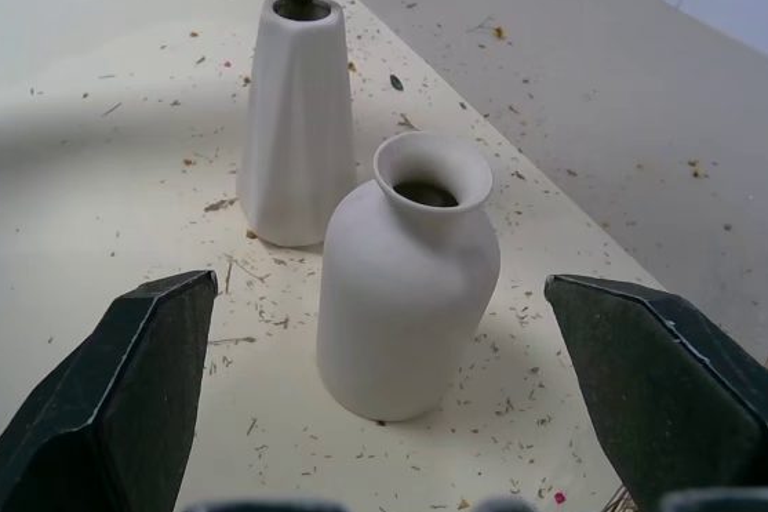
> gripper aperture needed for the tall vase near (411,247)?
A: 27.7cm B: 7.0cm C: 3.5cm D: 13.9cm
B
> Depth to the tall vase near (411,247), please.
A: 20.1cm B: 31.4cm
A
